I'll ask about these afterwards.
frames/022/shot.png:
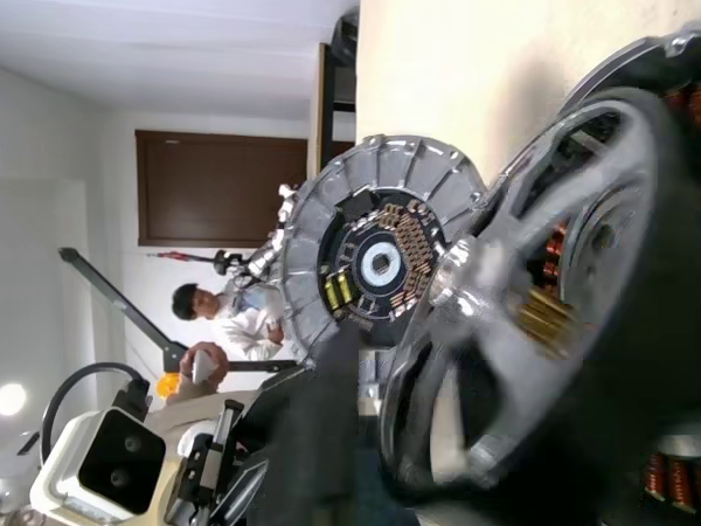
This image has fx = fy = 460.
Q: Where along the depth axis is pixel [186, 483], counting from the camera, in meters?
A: 0.218m
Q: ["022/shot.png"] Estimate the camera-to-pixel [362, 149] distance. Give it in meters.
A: 0.157m
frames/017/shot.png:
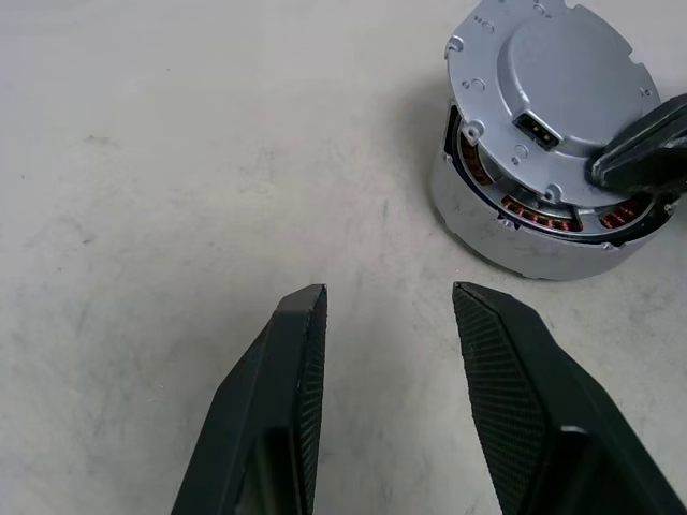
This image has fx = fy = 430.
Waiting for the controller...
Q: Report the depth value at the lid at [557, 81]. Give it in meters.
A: 0.139m
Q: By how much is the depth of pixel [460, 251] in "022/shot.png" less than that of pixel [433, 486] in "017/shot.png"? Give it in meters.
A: 0.022m
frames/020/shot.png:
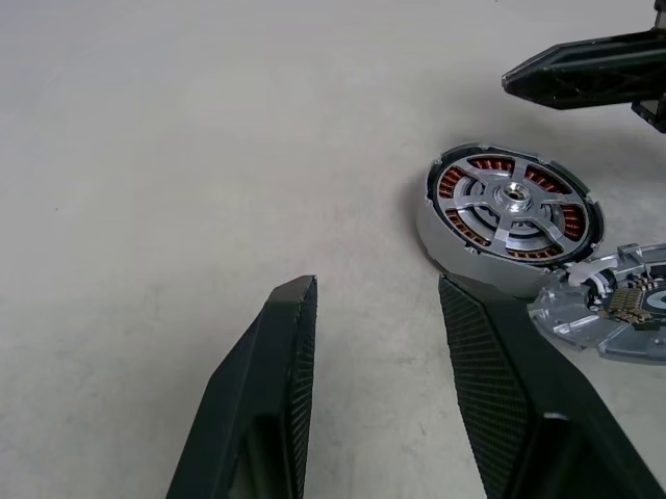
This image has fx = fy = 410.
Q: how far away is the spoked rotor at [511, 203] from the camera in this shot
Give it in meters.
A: 0.199m
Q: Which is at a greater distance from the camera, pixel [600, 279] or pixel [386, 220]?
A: pixel [386, 220]
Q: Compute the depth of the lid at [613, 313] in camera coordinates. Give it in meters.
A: 0.159m
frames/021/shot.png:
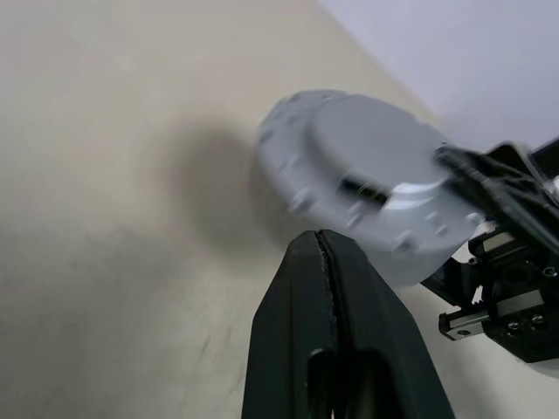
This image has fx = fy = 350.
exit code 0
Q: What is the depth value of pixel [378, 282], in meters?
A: 0.071m
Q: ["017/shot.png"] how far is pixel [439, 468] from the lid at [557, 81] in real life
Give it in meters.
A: 0.127m
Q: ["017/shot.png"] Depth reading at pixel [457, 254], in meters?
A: 0.154m
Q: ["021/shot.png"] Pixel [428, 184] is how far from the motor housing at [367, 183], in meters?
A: 0.024m
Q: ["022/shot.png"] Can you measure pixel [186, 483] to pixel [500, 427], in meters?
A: 0.201m
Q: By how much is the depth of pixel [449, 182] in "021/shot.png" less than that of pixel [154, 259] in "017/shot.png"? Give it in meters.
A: 0.026m
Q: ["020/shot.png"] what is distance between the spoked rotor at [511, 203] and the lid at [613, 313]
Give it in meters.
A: 0.066m
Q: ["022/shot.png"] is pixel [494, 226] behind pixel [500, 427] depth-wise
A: yes
